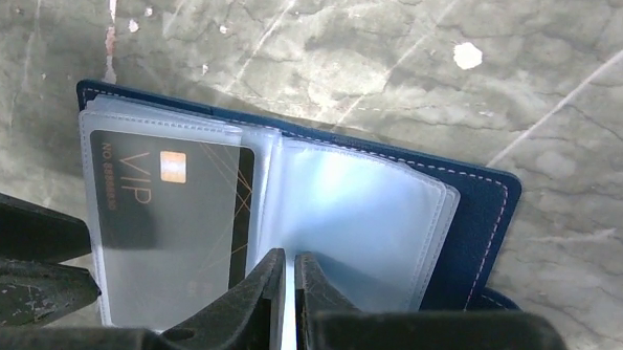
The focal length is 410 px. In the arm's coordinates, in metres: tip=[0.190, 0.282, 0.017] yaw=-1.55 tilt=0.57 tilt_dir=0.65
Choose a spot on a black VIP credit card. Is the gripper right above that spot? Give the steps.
Black VIP credit card: at (174, 198)
Going straight down, the gripper lands at: (305, 245)
Offset right in the picture: about -0.042 m
Offset up in the picture: about 0.021 m
Picture right, in the arm's axes = (cos(yaw), sin(yaw)) = (cos(-1.55), sin(-1.55)) = (0.021, -1.000)
Picture up, in the arm's axes = (-sin(yaw), cos(yaw)) = (1.000, 0.021)
Move = offset right * picture right + offset up * picture up = -0.042 * (0.021, -1.000) + 0.021 * (1.000, 0.021) = (0.020, 0.042) m
Goal = tip + move = (0.190, 0.282) + (0.020, 0.042) = (0.210, 0.324) m
Distance to move = sqrt(0.020^2 + 0.042^2) = 0.047 m
Lined up (within 0.02 m)? 0.047 >= 0.02, so no
